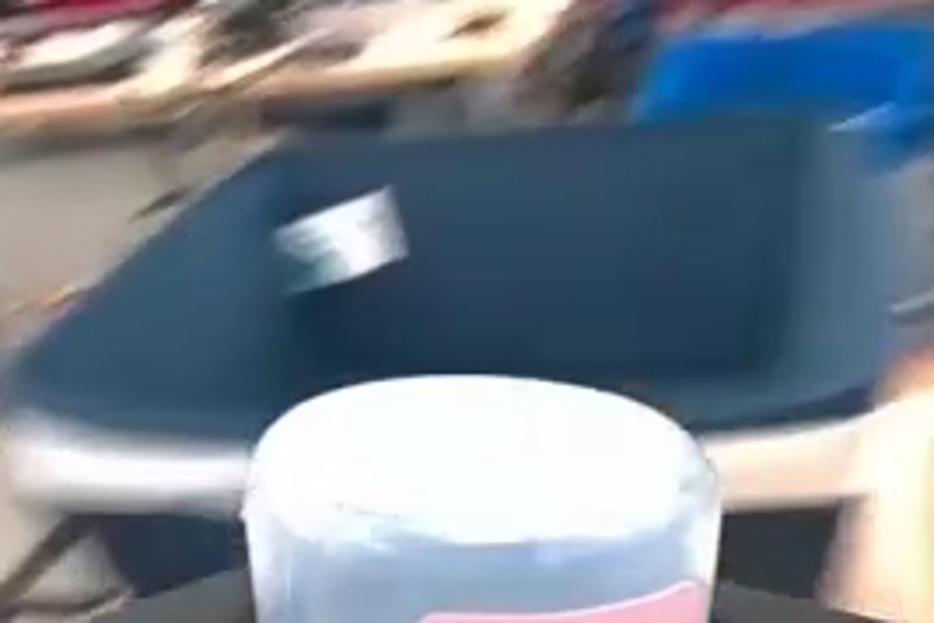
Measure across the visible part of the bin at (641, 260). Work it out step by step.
True size ≈ 27.3 cm
Opposite edges: (26, 355), (890, 355)
Size in pixels = 890 - 26 = 864 px
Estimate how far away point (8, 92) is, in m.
2.07
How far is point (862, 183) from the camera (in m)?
0.43
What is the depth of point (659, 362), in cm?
56.3
